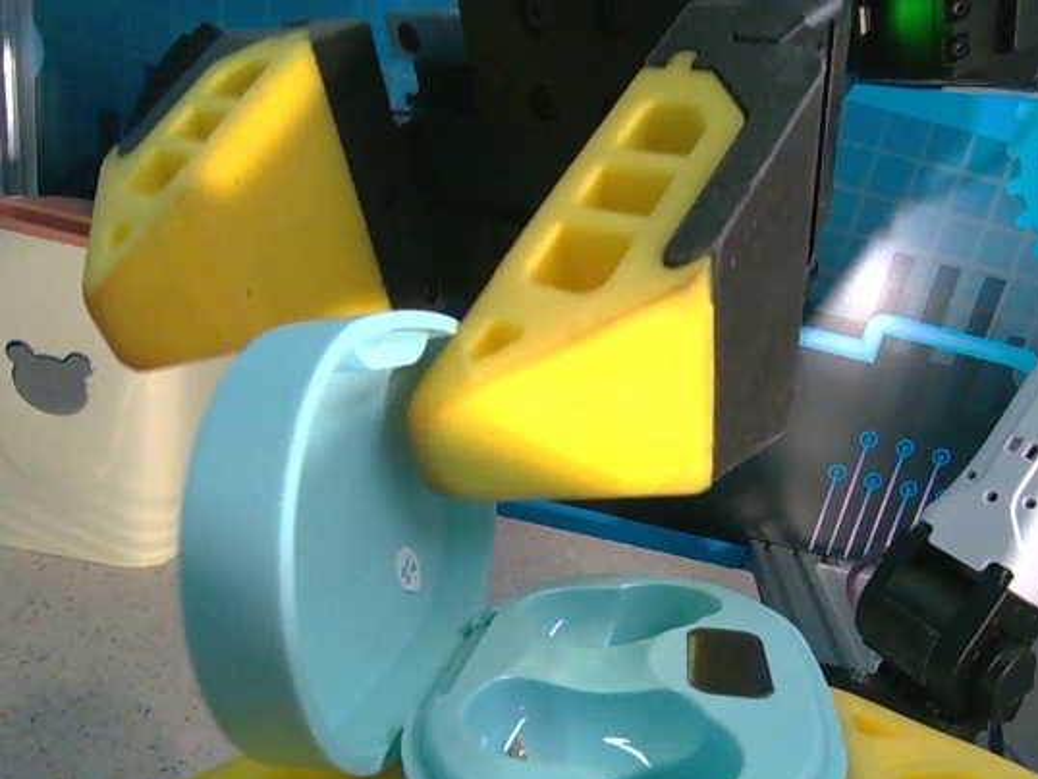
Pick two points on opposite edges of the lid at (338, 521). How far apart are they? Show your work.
True span ≈ 3.6 cm
Opposite edges: (328, 767), (347, 320)
Span in the image = √((347 - 328)² + (767 - 320)²) = 447 px
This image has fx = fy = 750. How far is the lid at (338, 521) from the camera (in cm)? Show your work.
Distance from the camera = focal length × true span / span in the image = 750 × 3.6 / 447 = 6.0 cm
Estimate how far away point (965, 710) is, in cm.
38.5
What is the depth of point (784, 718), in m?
0.066
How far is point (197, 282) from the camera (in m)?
0.124
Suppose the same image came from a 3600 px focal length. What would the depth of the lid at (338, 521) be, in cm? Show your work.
Distance from the camera = focal length × true span / span in the image = 3600 × 3.6 / 447 = 29.0 cm
